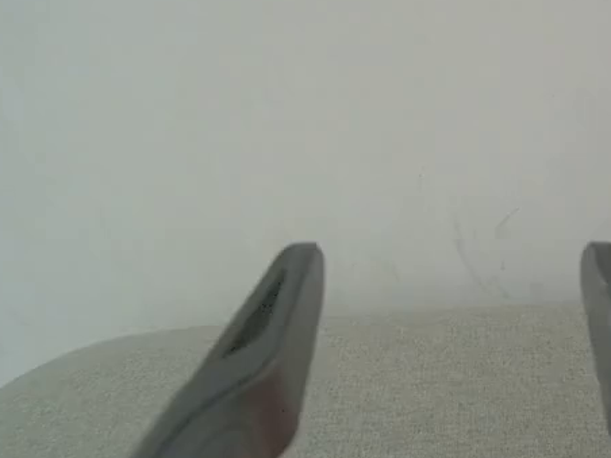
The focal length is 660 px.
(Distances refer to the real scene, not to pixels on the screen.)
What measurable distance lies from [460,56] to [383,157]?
98 millimetres

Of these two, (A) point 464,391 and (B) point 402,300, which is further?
(B) point 402,300

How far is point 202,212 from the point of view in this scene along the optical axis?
1.869ft

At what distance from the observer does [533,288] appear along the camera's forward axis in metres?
0.524

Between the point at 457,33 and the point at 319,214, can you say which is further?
the point at 319,214

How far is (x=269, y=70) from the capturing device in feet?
1.618

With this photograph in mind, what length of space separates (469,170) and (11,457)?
32.9 centimetres

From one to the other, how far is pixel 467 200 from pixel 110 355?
0.864 ft

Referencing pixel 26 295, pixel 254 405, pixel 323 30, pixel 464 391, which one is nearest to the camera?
pixel 254 405

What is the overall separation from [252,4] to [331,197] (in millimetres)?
153

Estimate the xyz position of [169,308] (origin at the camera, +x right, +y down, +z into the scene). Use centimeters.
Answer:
(-11.5, 7.0, 62.9)

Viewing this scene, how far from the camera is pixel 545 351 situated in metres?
0.329

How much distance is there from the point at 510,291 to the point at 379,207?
0.130 meters

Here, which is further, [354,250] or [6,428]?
[354,250]

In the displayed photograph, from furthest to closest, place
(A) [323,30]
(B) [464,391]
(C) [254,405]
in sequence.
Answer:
(A) [323,30] > (B) [464,391] > (C) [254,405]

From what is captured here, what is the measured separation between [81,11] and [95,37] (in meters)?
0.019

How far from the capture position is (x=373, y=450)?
0.299m

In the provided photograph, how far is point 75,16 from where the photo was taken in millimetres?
512

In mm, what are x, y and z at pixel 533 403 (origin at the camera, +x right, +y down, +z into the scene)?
(105, 83, 298)

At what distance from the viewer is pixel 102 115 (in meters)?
0.547

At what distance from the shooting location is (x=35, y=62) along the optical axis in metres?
0.539

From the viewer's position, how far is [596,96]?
436mm

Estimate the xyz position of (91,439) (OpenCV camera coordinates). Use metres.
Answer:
(-0.104, 0.105, 0.368)
